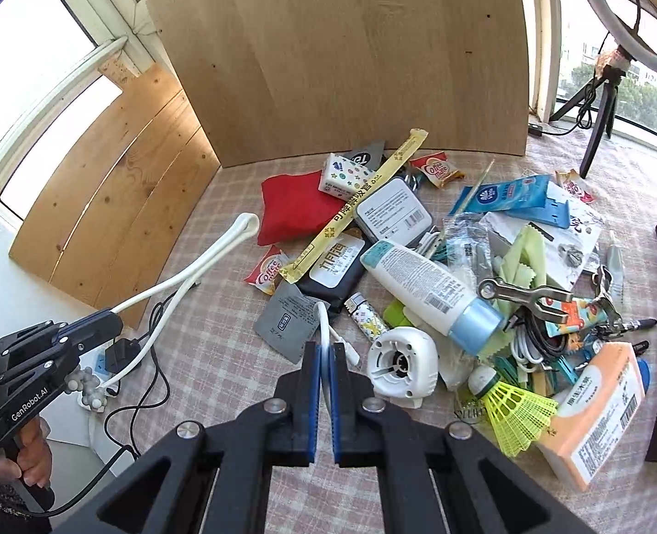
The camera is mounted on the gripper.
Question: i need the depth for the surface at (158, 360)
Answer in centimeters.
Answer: 34.6 centimeters

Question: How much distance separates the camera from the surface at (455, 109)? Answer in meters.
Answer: 0.312 meters

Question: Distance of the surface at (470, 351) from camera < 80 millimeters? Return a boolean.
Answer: false

